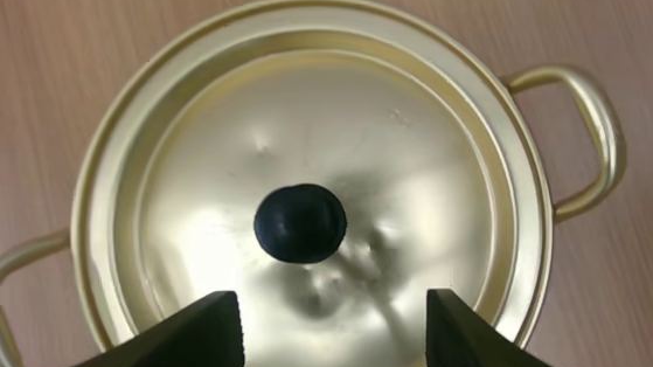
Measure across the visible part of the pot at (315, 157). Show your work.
True size ~ 17.1 cm
Opposite edges: (143, 68), (525, 342)
Size in pixels = sqrt((525 - 143)**2 + (342 - 68)**2) = 470 px
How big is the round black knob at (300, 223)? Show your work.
True size ~ 2.4 cm
Opposite edges: (300, 185), (300, 263)
Size in pixels = 263 - 185 = 78 px
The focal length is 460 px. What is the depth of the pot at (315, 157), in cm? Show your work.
Distance = focal length * true size / size in pixels = 460 * 17.1 / 470 = 16.7 cm
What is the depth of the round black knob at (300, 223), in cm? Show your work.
Distance = focal length * true size / size in pixels = 460 * 2.4 / 78 = 14.2 cm
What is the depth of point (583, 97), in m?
0.144
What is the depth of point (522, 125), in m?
0.164
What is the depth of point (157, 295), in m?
0.165
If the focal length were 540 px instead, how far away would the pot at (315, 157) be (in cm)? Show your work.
Distance = focal length * true size / size in pixels = 540 * 17.1 / 470 = 19.6 cm
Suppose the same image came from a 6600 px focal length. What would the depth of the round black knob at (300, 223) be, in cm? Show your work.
Distance = focal length * true size / size in pixels = 6600 * 2.4 / 78 = 203.1 cm
